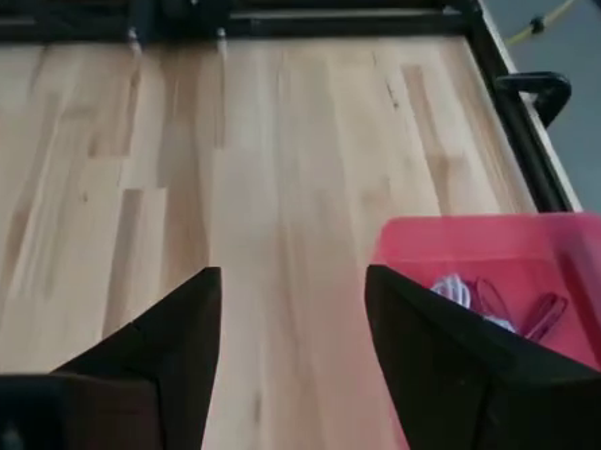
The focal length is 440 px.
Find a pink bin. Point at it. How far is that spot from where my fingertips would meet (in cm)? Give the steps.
Where the fingertips would meet: pixel (297, 283), depth ≈ 10.9 cm
Pink bin: pixel (538, 253), depth ≈ 39.8 cm
Ahead = object depth − fingertip depth = 39.8 − 10.9 = 28.9 cm
Right of the fingertips ≈ 24.8 cm
Down from the fingertips ≈ 2.3 cm
Straight-line distance = √(ahead² + right² + down²) = √(28.9² + 24.8² + 2.3²) = 38.2 cm
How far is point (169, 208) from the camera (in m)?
0.43
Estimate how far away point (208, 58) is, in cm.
53.2
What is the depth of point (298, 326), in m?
0.37
